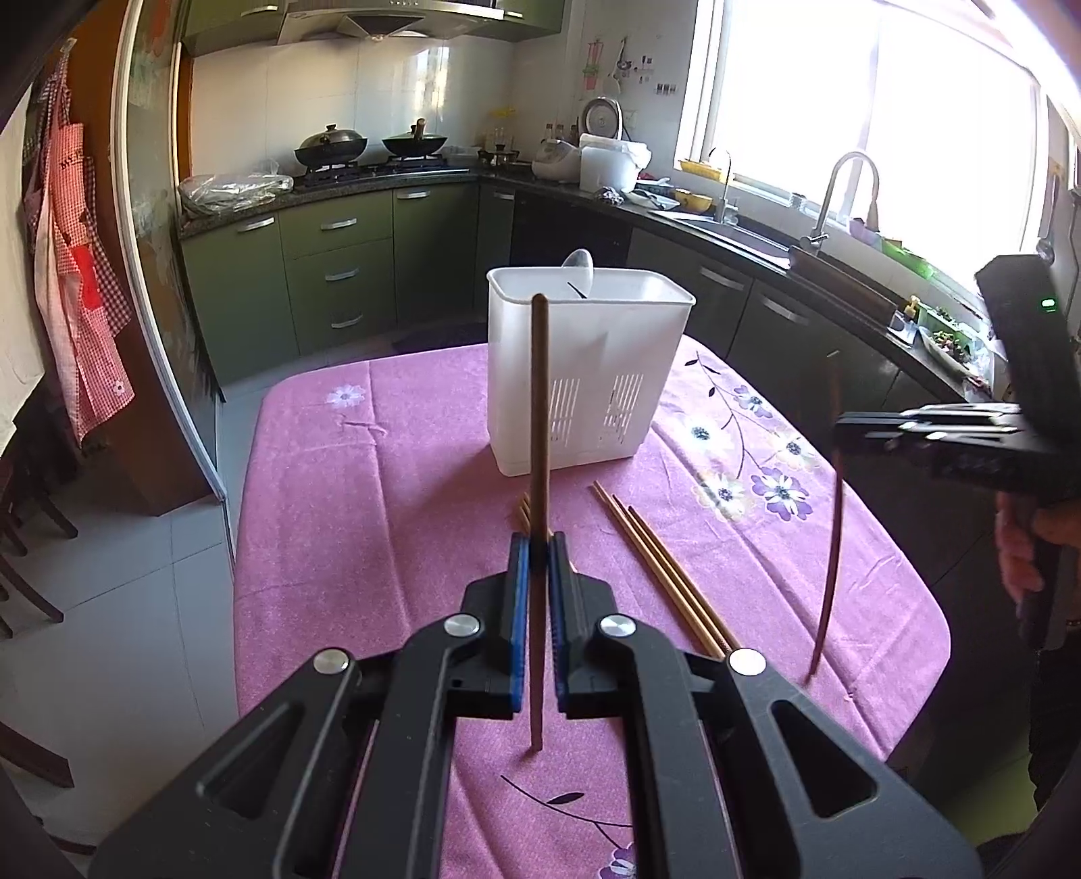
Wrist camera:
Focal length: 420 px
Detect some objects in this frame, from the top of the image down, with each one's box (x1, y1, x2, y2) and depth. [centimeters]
1. black wok with lid: [295, 124, 367, 170], 119.4 cm
2. black frying pan: [382, 135, 447, 158], 141.9 cm
3. white plastic bucket: [580, 135, 651, 193], 115.4 cm
4. black frying pan: [295, 138, 367, 169], 121.7 cm
5. black gas stove: [294, 156, 468, 190], 135.7 cm
6. yellow bowl: [673, 189, 713, 213], 119.0 cm
7. white plastic basket: [487, 268, 695, 476], 26.9 cm

